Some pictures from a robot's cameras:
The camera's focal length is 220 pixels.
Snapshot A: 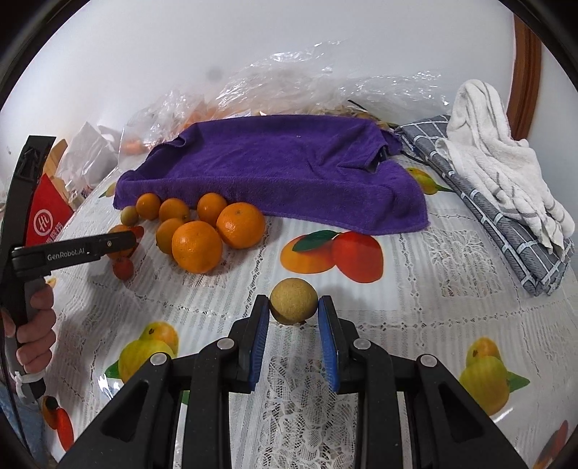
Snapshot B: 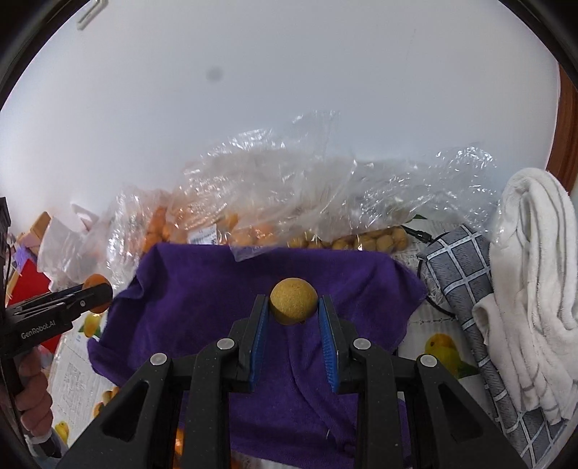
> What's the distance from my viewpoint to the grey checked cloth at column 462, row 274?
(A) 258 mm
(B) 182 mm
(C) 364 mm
(B)
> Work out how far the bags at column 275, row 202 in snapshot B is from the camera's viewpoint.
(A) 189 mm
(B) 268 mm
(B)
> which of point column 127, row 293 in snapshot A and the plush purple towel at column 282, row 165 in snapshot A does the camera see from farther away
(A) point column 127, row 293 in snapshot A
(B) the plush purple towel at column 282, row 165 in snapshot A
(B)
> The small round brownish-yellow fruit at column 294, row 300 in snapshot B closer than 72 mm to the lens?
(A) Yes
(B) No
(B)
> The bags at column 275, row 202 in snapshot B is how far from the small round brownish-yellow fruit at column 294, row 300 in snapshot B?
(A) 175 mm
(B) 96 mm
(A)
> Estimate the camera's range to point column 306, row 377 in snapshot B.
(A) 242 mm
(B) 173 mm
(B)
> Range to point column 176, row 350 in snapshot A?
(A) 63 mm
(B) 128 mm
(B)
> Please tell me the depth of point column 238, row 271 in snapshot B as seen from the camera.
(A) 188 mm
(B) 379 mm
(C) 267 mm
(C)
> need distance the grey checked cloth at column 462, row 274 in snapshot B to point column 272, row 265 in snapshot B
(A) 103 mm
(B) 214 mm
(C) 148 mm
(B)
